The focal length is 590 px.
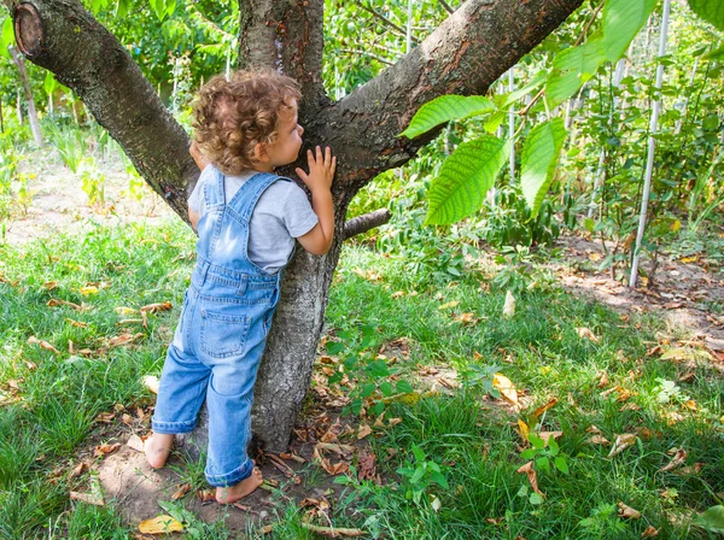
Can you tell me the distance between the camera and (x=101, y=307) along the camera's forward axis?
3.39 meters

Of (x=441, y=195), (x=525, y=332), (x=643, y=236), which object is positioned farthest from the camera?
(x=643, y=236)

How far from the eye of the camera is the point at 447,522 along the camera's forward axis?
1916mm

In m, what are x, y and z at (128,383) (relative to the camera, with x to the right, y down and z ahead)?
(-1.03, 0.50, 2.61)

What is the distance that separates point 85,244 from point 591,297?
11.9 feet

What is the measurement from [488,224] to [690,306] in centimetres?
149

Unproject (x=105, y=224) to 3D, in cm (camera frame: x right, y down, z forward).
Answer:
(-220, -39, 508)

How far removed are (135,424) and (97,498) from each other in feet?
1.39

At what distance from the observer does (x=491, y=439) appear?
2.37 m

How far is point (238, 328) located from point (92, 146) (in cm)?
758

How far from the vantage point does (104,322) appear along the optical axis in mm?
3170

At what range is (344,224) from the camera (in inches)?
86.2

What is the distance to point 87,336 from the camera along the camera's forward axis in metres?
3.03

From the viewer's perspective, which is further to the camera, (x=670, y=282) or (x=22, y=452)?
(x=670, y=282)

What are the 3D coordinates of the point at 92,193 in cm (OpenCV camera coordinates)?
(-247, -70, 541)

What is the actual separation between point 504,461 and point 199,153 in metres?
1.52

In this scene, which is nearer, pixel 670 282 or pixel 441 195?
pixel 441 195

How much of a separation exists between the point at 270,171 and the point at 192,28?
8784 mm

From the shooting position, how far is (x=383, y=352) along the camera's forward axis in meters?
3.15

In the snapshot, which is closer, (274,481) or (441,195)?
(441,195)

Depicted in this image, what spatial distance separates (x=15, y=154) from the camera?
20.3ft

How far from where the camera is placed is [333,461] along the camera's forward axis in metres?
2.26

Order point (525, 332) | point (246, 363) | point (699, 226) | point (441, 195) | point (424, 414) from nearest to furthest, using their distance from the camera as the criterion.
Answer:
point (441, 195)
point (246, 363)
point (424, 414)
point (525, 332)
point (699, 226)
